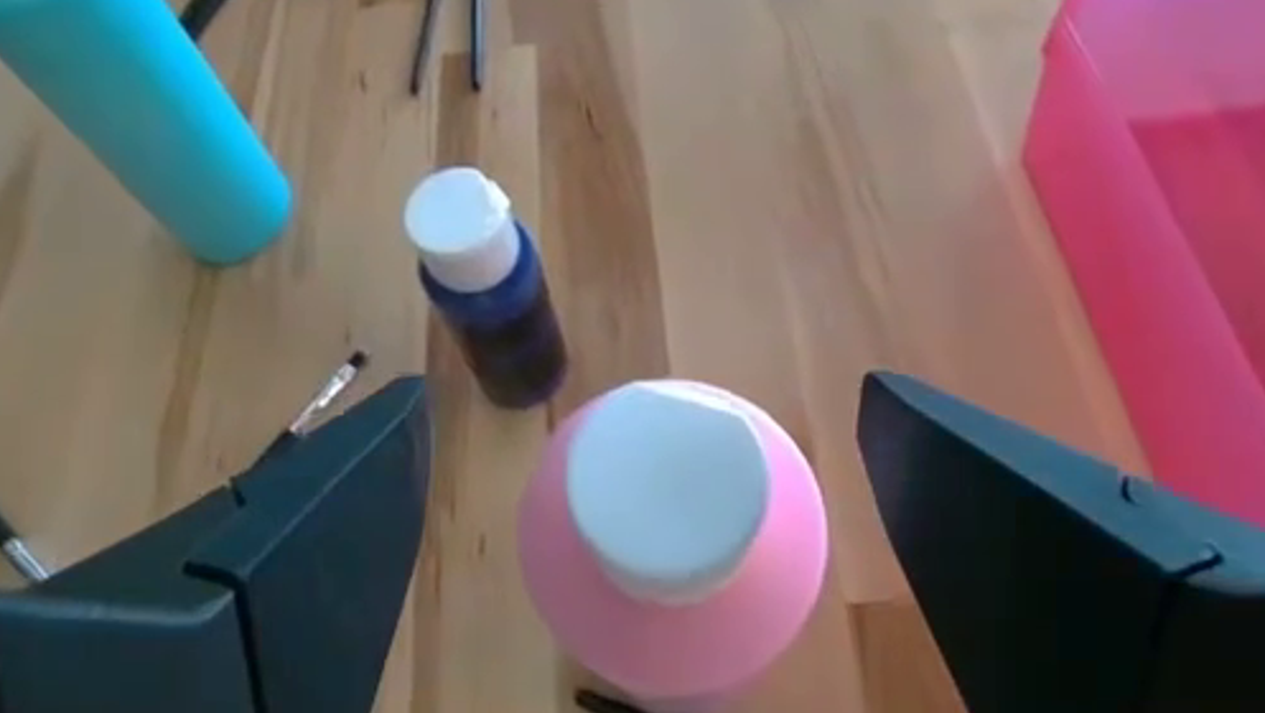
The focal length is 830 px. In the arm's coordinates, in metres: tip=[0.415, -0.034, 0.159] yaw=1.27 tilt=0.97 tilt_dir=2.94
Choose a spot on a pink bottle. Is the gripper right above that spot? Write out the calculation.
Pink bottle: at (673, 530)
Where the gripper would land: (666, 418)
Error right in the picture ≈ -0.001 m
Error up in the picture ≈ -0.015 m
Picture right, in the arm's axes = (cos(yaw), sin(yaw)) = (cos(1.27), sin(1.27)) = (0.296, 0.955)
Picture up, in the arm's axes = (-sin(yaw), cos(yaw)) = (-0.955, 0.296)
Move = error right × picture right + error up × picture up = -0.001 × (0.296, 0.955) + (-0.015) × (-0.955, 0.296) = (0.014, -0.005) m
New position = tip + move = (0.415, -0.034) + (0.014, -0.005) = (0.429, -0.039) m
Length of the move = √(0.014² + (-0.005)²) = 0.015 m
Lined up (within 0.02 m)? 0.015 < 0.02, so yes
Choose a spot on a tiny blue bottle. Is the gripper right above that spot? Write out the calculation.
Tiny blue bottle: at (484, 286)
Where the gripper would land: (666, 418)
Error right in the picture ≈ -0.050 m
Error up in the picture ≈ 0.073 m
Picture right, in the arm's axes = (cos(yaw), sin(yaw)) = (cos(1.27), sin(1.27)) = (0.296, 0.955)
Picture up, in the arm's axes = (-sin(yaw), cos(yaw)) = (-0.955, 0.296)
Move = error right × picture right + error up × picture up = -0.050 × (0.296, 0.955) + 0.073 × (-0.955, 0.296) = (-0.085, -0.026) m
New position = tip + move = (0.415, -0.034) + (-0.085, -0.026) = (0.330, -0.060) m
Length of the move = √((-0.085)² + (-0.026)²) = 0.089 m
Lined up (within 0.02 m)? 0.089 ≥ 0.02, so no
